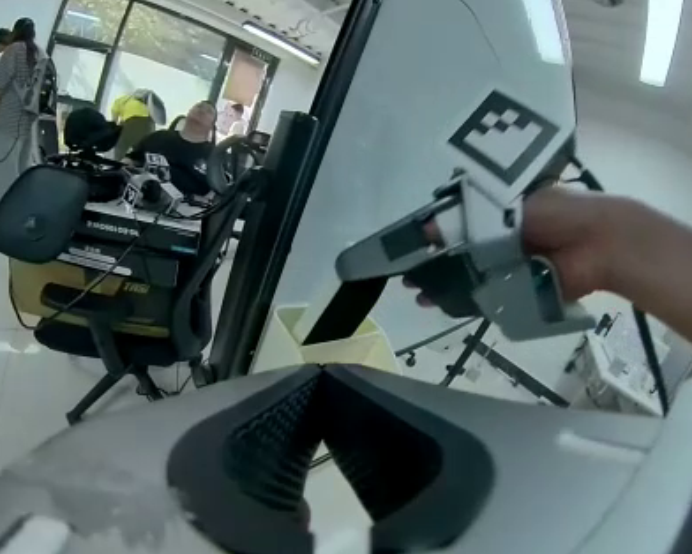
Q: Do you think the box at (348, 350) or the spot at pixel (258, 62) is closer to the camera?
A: The box at (348, 350) is closest.
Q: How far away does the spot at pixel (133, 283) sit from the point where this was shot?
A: That's 59.8 cm.
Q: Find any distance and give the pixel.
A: I can't find the distance in this picture.
